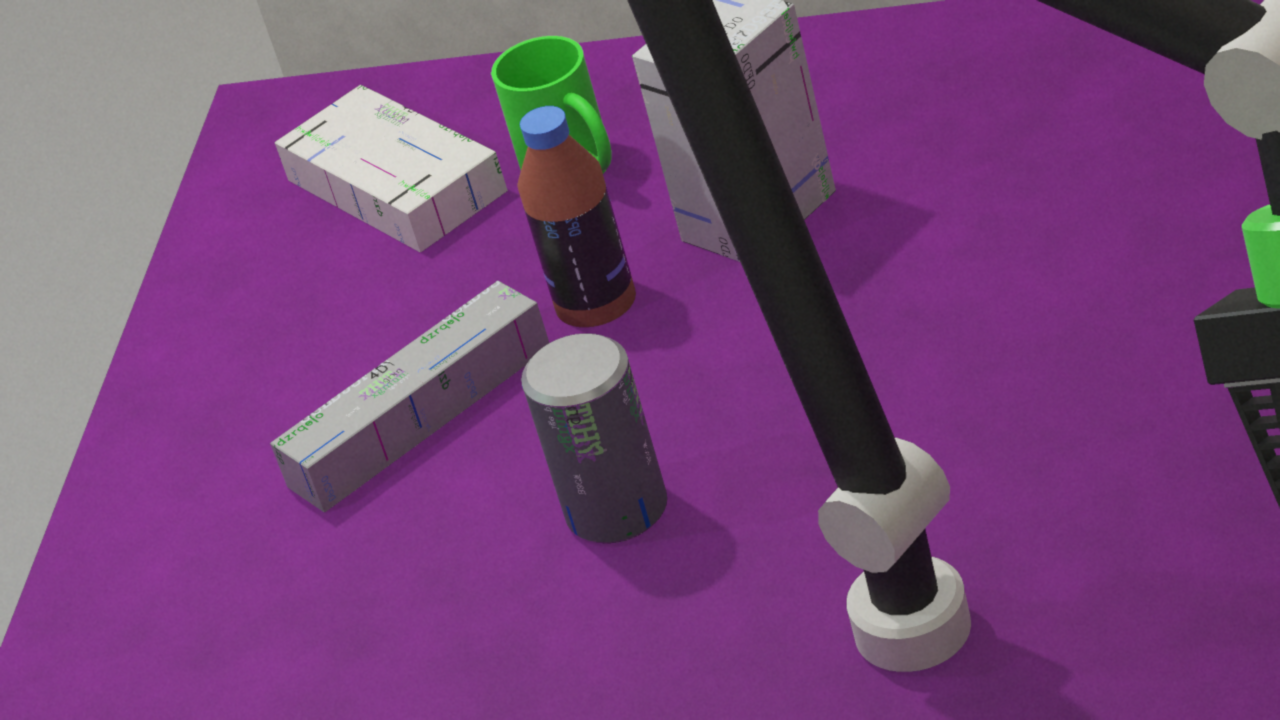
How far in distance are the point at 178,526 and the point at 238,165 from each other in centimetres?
40.7

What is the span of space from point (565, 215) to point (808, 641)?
0.37 meters

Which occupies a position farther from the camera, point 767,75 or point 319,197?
point 319,197

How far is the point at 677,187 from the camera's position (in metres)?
2.08

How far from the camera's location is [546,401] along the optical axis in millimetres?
1822

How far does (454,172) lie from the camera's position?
2.18 meters

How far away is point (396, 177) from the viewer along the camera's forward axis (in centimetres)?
218.9

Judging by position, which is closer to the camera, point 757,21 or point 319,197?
point 757,21

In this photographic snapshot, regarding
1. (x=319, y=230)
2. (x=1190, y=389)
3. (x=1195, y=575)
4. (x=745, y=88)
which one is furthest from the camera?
(x=319, y=230)

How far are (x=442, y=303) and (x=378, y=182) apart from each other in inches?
4.78

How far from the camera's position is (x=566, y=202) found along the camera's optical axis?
1999 mm

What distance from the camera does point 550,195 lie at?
2.00 meters

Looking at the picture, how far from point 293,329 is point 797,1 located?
1.881ft

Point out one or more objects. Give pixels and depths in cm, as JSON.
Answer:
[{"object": "box", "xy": [410, 396], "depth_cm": 198.7}]

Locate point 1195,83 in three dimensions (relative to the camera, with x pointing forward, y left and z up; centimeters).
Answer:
(212.6, -38.8, 19.3)

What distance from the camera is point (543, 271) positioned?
2.06 meters

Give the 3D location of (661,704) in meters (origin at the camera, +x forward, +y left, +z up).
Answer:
(1.775, -0.013, -0.201)

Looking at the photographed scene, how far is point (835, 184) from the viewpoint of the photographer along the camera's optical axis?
2128mm
